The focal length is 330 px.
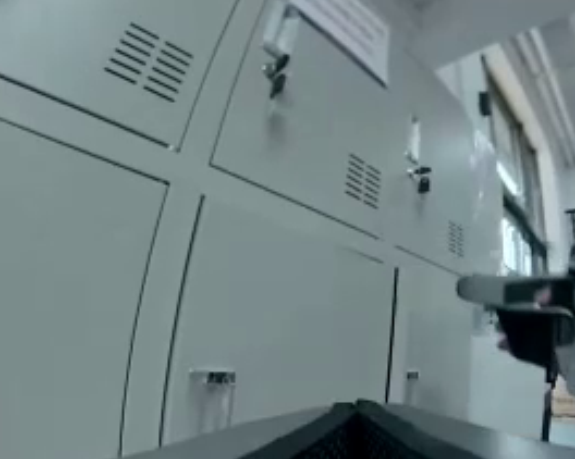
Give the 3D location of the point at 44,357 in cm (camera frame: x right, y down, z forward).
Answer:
(-17.2, 8.7, 20.0)

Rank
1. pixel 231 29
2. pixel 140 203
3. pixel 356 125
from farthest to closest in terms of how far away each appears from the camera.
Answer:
1. pixel 356 125
2. pixel 231 29
3. pixel 140 203

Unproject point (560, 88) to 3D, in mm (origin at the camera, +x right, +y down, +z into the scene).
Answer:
(4015, -2216, 3725)

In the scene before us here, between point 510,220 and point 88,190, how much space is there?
3.998 metres

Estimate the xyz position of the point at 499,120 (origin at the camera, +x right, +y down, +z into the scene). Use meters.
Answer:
(2.676, -1.443, 3.581)

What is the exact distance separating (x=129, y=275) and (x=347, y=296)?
0.240 m

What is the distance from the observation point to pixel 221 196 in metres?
0.306

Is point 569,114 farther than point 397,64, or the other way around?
point 569,114

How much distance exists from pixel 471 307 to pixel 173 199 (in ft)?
1.984

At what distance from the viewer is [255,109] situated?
344 millimetres

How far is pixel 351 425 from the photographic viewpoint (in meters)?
0.094

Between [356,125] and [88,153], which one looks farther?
[356,125]

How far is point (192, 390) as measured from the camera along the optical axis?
0.258 metres

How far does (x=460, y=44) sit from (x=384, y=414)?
1789 millimetres

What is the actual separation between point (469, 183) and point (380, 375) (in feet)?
1.679

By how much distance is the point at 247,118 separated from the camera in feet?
1.102

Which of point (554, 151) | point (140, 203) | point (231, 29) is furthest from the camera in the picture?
point (554, 151)

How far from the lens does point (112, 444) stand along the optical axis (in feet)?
0.694

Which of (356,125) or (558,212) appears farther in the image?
(558,212)

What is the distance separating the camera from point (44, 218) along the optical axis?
216 millimetres

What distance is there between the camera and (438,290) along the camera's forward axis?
0.521 meters

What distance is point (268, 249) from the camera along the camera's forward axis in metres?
0.327

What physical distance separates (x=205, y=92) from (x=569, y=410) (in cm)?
449.1
